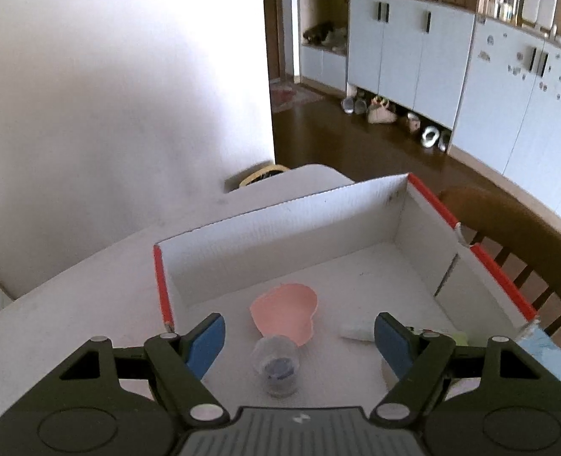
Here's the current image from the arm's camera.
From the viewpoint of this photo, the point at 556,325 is 349 millimeters away.
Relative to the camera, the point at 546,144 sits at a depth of 1205 millimeters.
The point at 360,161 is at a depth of 1844 millimeters.
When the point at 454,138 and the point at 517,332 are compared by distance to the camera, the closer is the point at 517,332.
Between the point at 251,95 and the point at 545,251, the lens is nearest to the point at 545,251.
